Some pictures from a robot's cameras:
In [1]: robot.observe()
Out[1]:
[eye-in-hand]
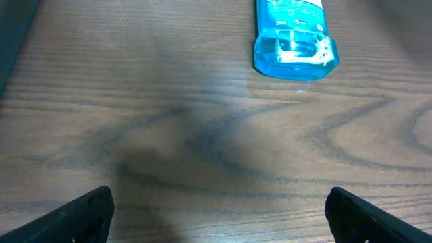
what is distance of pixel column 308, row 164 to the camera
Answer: Roughly 7.6 inches.
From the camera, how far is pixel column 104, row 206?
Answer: Pixel column 104, row 206 sits about 3.6 inches away.
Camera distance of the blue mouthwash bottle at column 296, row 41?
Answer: Approximately 7.4 inches.
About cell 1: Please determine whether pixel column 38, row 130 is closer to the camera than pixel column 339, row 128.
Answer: Yes.
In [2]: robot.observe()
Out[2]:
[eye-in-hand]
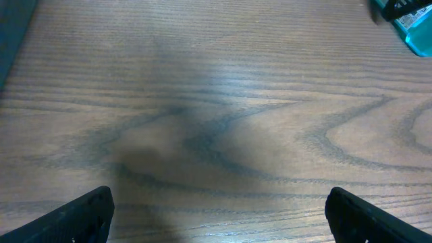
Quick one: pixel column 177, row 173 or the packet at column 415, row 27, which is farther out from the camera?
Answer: Probably the packet at column 415, row 27.
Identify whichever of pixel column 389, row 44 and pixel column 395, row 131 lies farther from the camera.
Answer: That's pixel column 389, row 44.
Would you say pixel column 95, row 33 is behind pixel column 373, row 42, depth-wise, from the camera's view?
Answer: No.
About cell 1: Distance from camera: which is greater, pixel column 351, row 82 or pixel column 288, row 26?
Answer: Farther: pixel column 351, row 82
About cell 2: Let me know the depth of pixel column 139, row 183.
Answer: I'd say 6.6 inches.
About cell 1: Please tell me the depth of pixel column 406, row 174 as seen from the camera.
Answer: Estimated at 8.0 inches.
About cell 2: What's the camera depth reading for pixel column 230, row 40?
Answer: Approximately 8.7 inches.
